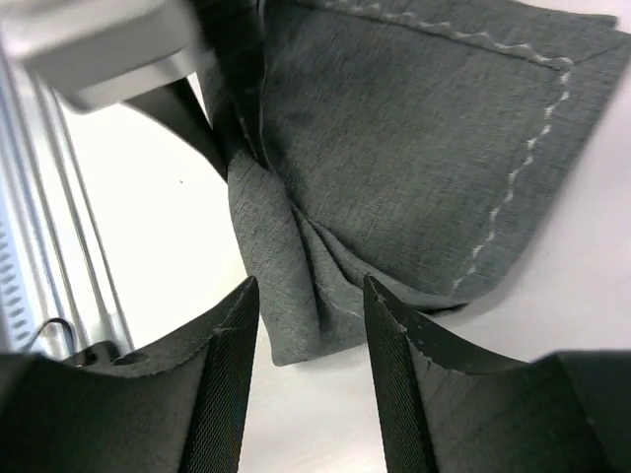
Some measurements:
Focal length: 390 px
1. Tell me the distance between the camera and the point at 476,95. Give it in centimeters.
~22.4cm
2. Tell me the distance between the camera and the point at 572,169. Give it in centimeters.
~20.3cm
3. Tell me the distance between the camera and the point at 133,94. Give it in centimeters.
~10.6cm
